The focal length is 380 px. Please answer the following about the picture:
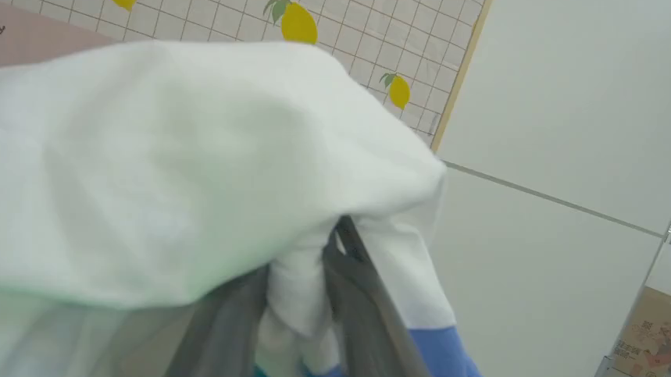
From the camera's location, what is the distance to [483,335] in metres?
1.297

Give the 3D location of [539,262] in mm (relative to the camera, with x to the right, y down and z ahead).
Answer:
(627, 230, 1295)

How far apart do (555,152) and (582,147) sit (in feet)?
0.313

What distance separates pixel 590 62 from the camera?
1.158m

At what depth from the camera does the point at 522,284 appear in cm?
129.6

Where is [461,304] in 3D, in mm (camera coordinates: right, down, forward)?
(374, 348, 1232)

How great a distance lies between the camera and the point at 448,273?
1.190m

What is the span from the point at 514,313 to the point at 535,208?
1.149 ft

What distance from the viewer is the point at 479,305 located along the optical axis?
1261 mm

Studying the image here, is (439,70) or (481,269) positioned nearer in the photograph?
(439,70)

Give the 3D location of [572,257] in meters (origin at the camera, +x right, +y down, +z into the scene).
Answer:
(0.746, 0.218, 1.334)

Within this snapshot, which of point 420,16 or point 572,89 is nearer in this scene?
point 420,16

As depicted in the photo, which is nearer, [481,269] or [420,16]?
[420,16]

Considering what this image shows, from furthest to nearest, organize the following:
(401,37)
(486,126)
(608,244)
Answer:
(608,244) > (486,126) > (401,37)

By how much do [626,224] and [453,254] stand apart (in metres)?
0.640

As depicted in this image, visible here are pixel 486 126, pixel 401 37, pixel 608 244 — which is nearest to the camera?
pixel 401 37

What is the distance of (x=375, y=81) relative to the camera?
35.34 inches

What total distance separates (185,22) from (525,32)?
85.7cm

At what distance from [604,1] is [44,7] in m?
1.366

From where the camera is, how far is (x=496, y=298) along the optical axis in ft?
4.185

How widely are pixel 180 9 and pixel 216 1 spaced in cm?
7.5

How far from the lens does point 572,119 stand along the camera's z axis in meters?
1.190

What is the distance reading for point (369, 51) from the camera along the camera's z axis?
889mm
